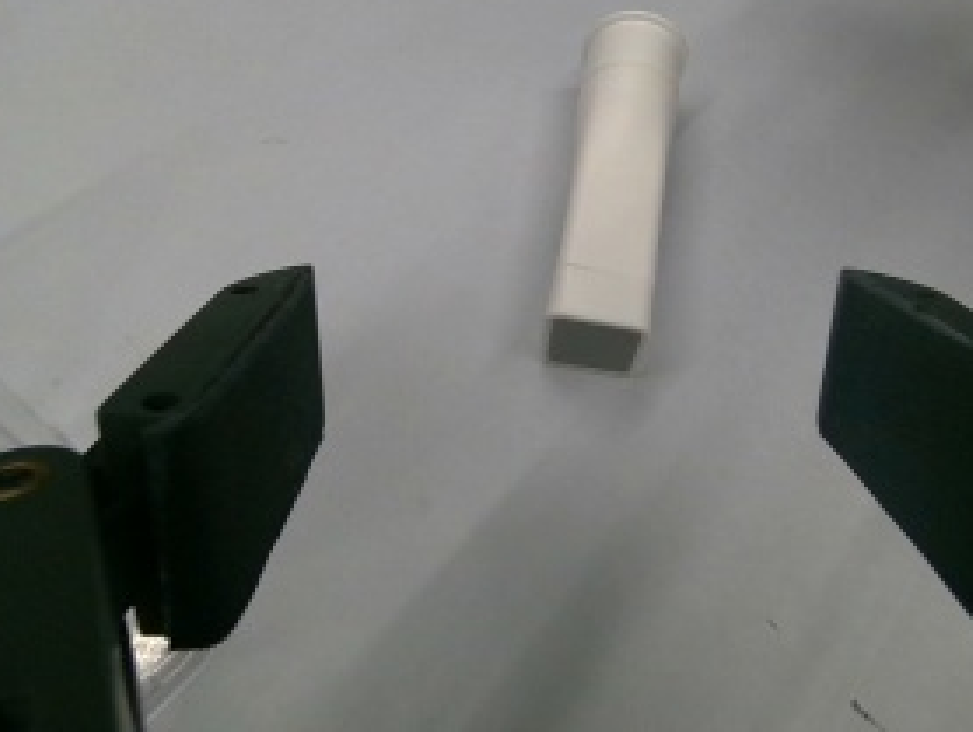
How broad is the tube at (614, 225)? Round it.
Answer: Close to 2 centimeters.
